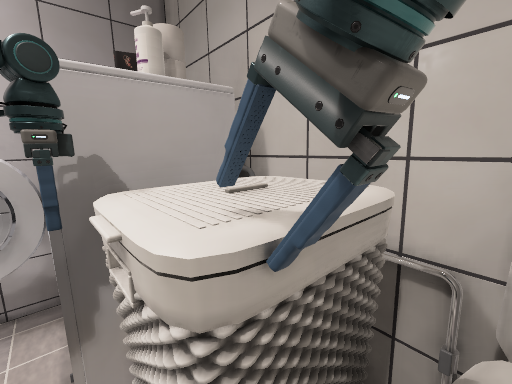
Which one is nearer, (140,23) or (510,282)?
(510,282)

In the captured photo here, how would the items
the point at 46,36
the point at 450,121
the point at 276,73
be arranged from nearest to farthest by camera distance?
the point at 276,73 → the point at 450,121 → the point at 46,36

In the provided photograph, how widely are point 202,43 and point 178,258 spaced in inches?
42.57

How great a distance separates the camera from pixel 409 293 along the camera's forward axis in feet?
1.72

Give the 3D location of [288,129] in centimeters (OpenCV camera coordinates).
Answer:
(9.4, -18.0, 72.5)

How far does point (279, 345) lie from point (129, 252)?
0.537 feet

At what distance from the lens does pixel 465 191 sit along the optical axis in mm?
433

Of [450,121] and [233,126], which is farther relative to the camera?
[450,121]

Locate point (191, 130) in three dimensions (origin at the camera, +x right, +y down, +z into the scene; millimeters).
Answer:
(-173, -165, 673)

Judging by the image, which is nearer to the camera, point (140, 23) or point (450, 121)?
point (450, 121)

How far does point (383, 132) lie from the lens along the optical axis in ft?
0.44

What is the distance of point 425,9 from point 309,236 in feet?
0.39

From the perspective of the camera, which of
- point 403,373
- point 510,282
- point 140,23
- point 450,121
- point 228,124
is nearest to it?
point 510,282

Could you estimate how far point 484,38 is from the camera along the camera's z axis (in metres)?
0.39

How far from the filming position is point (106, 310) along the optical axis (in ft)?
1.94

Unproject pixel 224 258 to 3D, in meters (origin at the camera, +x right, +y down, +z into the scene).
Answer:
(-0.022, 0.047, 0.179)

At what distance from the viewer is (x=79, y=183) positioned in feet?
1.73

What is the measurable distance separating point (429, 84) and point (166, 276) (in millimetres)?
530

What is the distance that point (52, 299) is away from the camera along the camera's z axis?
3.602 ft

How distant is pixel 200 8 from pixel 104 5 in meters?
0.45

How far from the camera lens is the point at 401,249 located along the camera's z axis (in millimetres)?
527

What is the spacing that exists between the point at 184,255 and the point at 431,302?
539 millimetres

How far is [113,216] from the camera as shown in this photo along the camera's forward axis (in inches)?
10.73
